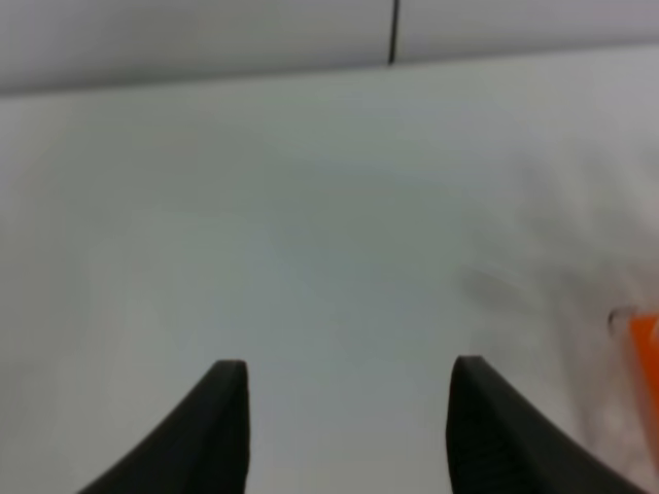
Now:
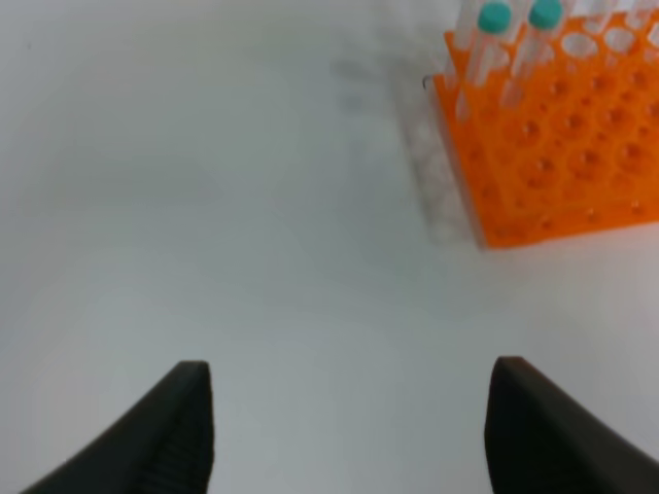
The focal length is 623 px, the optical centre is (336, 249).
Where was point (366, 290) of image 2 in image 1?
out of view
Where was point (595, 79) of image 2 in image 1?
out of view
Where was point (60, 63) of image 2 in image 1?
[78, 244]
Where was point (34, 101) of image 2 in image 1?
[32, 315]
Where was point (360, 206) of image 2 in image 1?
out of view
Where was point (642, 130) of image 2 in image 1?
out of view
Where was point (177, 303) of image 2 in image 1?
out of view
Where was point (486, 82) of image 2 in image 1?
out of view
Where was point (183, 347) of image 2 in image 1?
out of view
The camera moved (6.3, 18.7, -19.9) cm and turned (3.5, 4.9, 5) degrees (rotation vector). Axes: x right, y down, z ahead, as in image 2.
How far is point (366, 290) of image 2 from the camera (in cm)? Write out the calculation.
Match in image 1: out of view, so can't triangulate
Depth: about 44.3 cm
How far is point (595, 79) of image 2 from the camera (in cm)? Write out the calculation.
Match in image 1: out of view, so can't triangulate
Depth: about 48.8 cm
